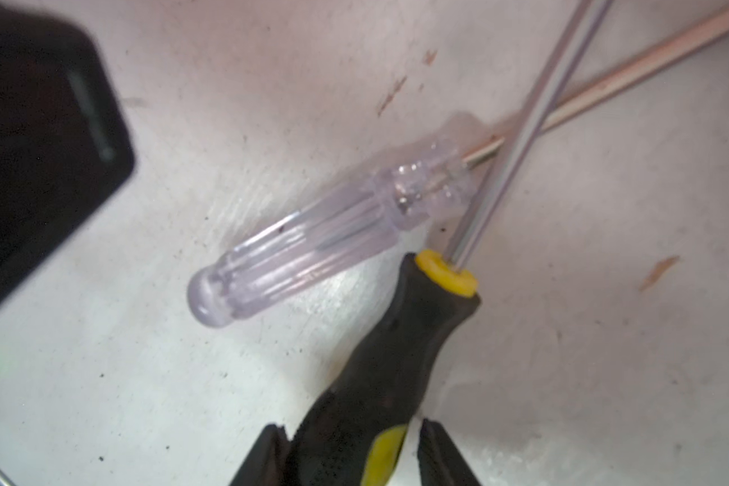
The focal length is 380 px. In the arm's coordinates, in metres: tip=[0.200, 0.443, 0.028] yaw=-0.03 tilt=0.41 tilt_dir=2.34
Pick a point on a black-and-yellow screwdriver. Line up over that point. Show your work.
Black-and-yellow screwdriver: pixel (363, 435)
Going straight down, the gripper lands at: (342, 445)
Gap right in the picture ≈ 0.007 m
Gap up in the picture ≈ 0.009 m
Picture right, in the arm's axes = (cos(yaw), sin(yaw)) = (cos(-0.03), sin(-0.03)) = (1.000, -0.030)
Picture up, in the arm's axes = (-sin(yaw), cos(yaw)) = (0.030, 1.000)
Move = gap right × picture right + gap up × picture up = 0.007 × (1.000, -0.030) + 0.009 × (0.030, 1.000) = (0.007, 0.009) m
Target = tip + move = (0.200, 0.443) + (0.007, 0.009) = (0.207, 0.452) m
Length of the move = √(0.007² + 0.009²) = 0.011 m
Lined up to begin with (within 0.02 m)? 0.011 < 0.02, so yes
